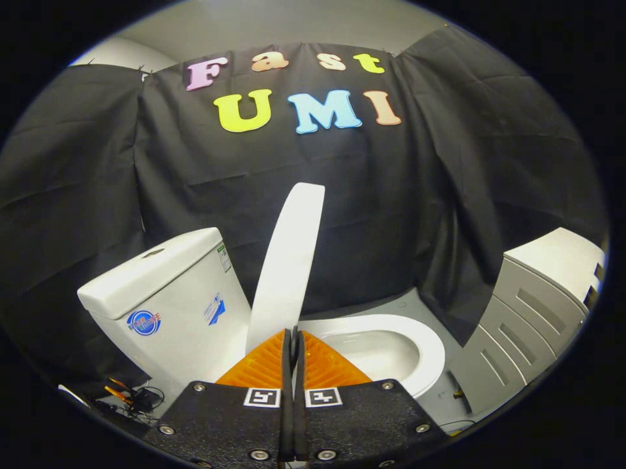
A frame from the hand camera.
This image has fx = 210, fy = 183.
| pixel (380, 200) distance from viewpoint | 1078 mm |
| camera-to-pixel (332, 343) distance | 430 mm |
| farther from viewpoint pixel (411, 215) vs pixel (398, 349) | pixel (411, 215) |
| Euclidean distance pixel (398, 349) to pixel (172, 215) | 1139 mm |
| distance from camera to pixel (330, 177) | 1034 mm |
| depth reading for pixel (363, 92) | 989 mm |
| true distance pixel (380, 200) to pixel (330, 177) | 298 mm |
